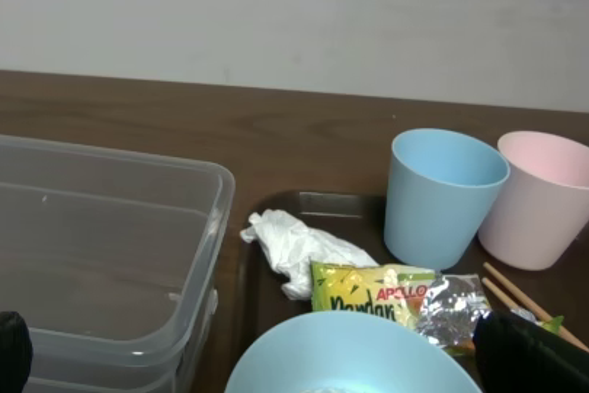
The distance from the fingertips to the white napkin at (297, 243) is 22.5 centimeters.
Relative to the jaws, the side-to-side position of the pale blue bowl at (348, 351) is 4.8 centimeters to the right.
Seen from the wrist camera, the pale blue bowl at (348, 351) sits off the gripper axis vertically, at 11.9 centimeters down.
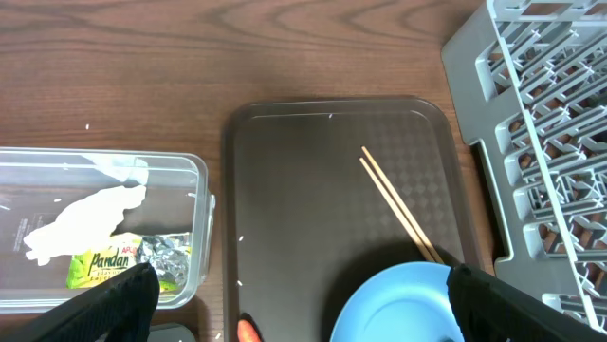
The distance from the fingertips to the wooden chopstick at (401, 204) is 31.4 centimeters.
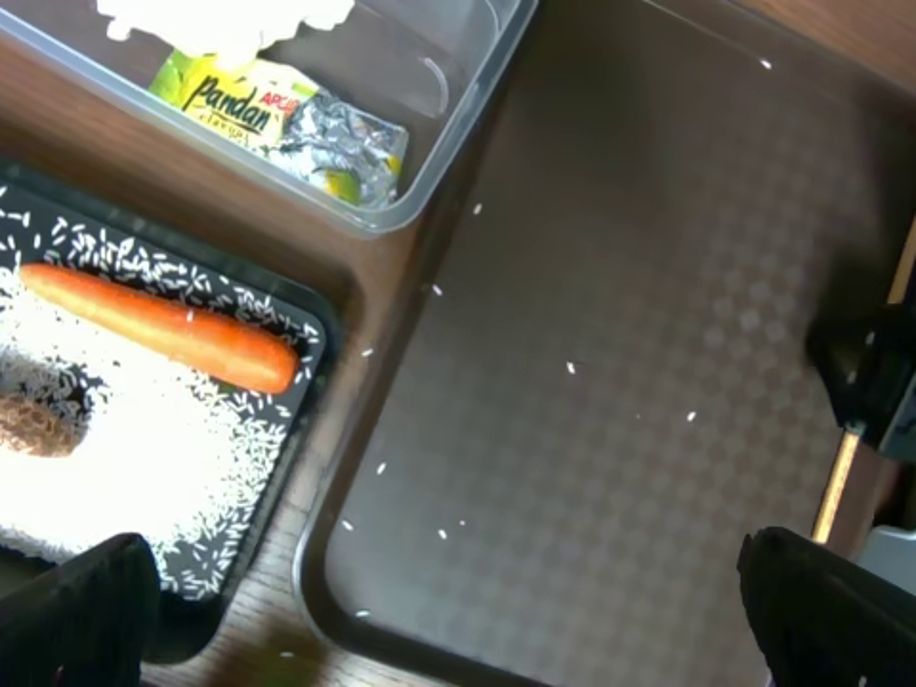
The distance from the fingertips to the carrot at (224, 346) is 23.2 centimeters.
